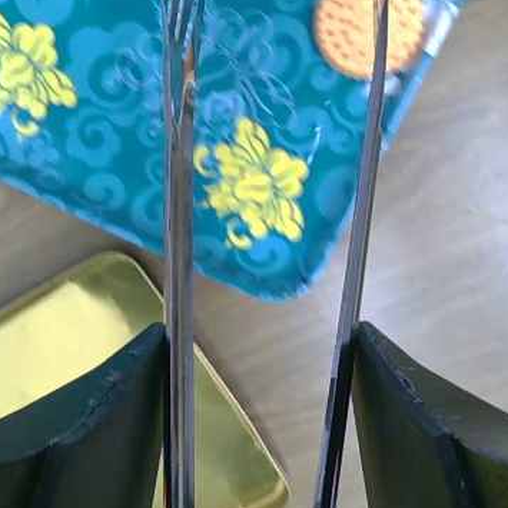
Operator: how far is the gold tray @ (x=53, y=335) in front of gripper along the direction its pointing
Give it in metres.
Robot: 0.084 metres in the pointing direction.
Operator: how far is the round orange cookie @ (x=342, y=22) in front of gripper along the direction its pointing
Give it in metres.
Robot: 0.158 metres in the pointing direction.
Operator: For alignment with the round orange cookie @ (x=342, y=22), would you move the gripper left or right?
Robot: The answer is right.
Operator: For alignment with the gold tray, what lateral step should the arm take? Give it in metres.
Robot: 0.114 metres to the left, more or less.
